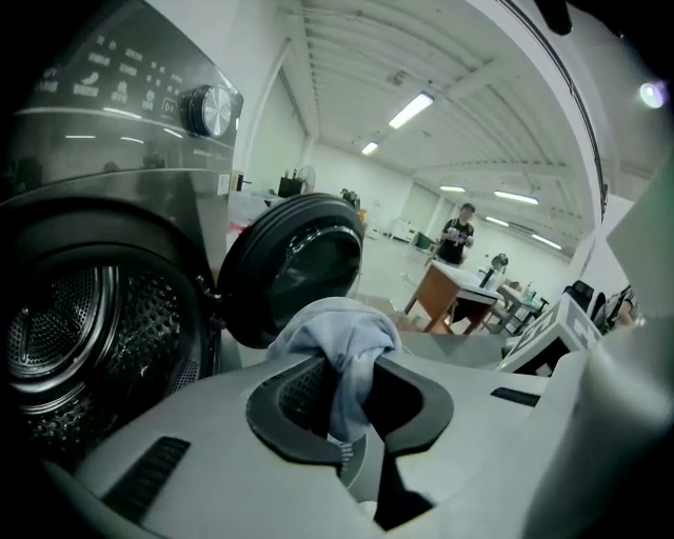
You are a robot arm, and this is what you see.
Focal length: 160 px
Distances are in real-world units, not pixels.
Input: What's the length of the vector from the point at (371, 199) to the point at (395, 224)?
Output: 1.33 m
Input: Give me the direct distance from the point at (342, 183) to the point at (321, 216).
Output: 5.68 m
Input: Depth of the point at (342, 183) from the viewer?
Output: 5.21 m
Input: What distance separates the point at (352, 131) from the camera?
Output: 3.48 m
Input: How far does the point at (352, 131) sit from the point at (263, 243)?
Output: 4.90 m
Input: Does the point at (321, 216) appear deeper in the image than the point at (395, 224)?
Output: Nope
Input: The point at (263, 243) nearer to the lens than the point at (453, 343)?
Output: Yep
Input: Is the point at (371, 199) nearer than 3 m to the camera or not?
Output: Nope
